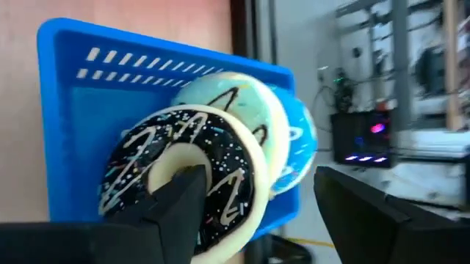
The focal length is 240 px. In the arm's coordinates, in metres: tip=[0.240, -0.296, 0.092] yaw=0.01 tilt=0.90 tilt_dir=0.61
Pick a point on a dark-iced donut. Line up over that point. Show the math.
Dark-iced donut: pixel (219, 165)
Going straight down, the gripper lands at: (259, 174)
Offset right in the picture ≈ -0.016 m
Offset up in the picture ≈ 0.004 m
Picture right, in the arm's axes = (cos(yaw), sin(yaw)) = (cos(0.01), sin(0.01)) = (1.000, 0.010)
Picture up, in the arm's axes = (-sin(yaw), cos(yaw)) = (-0.010, 1.000)
Move = offset right × picture right + offset up × picture up = -0.016 × (1.000, 0.010) + 0.004 × (-0.010, 1.000) = (-0.016, 0.004) m
Goal = tip + move = (0.240, -0.296) + (-0.016, 0.004) = (0.224, -0.292) m
Length of the move = √((-0.016)² + 0.004²) = 0.016 m
Lined up before moving (within 0.02 m)? 0.016 < 0.02, so yes
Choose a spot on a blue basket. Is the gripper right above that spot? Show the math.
Blue basket: pixel (73, 110)
Going straight down, the gripper lands at: (259, 174)
Offset right in the picture ≈ -0.057 m
Offset up in the picture ≈ 0.034 m
Picture right, in the arm's axes = (cos(yaw), sin(yaw)) = (cos(0.01), sin(0.01)) = (1.000, 0.010)
Picture up, in the arm's axes = (-sin(yaw), cos(yaw)) = (-0.010, 1.000)
Move = offset right × picture right + offset up × picture up = -0.057 × (1.000, 0.010) + 0.034 × (-0.010, 1.000) = (-0.057, 0.033) m
Goal = tip + move = (0.240, -0.296) + (-0.057, 0.033) = (0.183, -0.263) m
Length of the move = √((-0.057)² + 0.033²) = 0.066 m
Lined up (within 0.02 m)? 0.066 ≥ 0.02, so no
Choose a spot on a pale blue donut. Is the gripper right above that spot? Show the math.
Pale blue donut: pixel (261, 110)
Going straight down, the gripper lands at: (259, 174)
Offset right in the picture ≈ 0.014 m
Offset up in the picture ≈ 0.033 m
Picture right, in the arm's axes = (cos(yaw), sin(yaw)) = (cos(0.01), sin(0.01)) = (1.000, 0.010)
Picture up, in the arm's axes = (-sin(yaw), cos(yaw)) = (-0.010, 1.000)
Move = offset right × picture right + offset up × picture up = 0.014 × (1.000, 0.010) + 0.033 × (-0.010, 1.000) = (0.014, 0.033) m
Goal = tip + move = (0.240, -0.296) + (0.014, 0.033) = (0.254, -0.263) m
Length of the move = √(0.014² + 0.033²) = 0.036 m
Lined up (within 0.02 m)? 0.036 ≥ 0.02, so no
